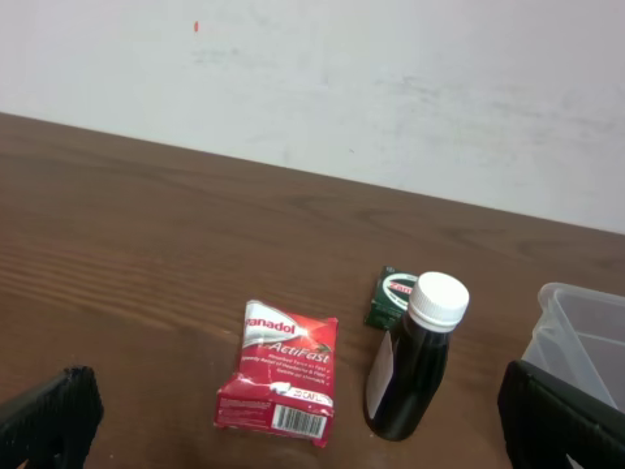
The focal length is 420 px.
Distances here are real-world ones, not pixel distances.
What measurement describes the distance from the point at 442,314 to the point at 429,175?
0.412m

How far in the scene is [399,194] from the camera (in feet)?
2.020

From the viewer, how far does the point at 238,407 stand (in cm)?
25.3

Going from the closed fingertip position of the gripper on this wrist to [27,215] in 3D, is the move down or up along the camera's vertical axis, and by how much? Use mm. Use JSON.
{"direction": "up", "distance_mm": 53}

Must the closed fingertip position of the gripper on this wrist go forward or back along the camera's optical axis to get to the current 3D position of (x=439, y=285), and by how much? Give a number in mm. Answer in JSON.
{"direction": "forward", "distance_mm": 143}

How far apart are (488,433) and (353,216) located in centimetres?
29.2

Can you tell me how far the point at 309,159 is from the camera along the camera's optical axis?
61.3 centimetres

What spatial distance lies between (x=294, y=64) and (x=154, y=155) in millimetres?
229

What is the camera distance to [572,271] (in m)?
0.518

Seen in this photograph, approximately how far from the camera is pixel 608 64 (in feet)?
1.707

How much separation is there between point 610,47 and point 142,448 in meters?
0.626

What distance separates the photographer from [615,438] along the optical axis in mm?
65

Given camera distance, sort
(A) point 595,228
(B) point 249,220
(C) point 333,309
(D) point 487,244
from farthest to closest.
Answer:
(A) point 595,228
(D) point 487,244
(B) point 249,220
(C) point 333,309

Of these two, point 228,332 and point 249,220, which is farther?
point 249,220

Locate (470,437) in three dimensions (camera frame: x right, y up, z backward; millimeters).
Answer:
(107, -138, -292)

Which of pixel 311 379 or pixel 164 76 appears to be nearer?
pixel 311 379

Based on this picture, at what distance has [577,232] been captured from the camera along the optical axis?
0.617m

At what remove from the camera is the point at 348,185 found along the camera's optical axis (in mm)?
611

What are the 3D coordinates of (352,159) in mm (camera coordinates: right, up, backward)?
(55, 107, -608)

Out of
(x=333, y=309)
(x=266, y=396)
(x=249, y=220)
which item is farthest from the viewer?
(x=249, y=220)

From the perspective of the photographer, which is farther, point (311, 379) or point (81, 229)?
point (81, 229)

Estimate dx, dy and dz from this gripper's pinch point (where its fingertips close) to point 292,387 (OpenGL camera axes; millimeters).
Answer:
(-7, -58, -159)

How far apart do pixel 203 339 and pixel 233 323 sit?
29 mm

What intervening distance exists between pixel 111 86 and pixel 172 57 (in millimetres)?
104

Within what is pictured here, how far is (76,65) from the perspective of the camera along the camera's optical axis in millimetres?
570

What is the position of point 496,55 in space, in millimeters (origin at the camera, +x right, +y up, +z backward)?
(223, 218, -524)

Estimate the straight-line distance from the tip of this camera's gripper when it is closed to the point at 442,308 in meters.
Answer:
0.153
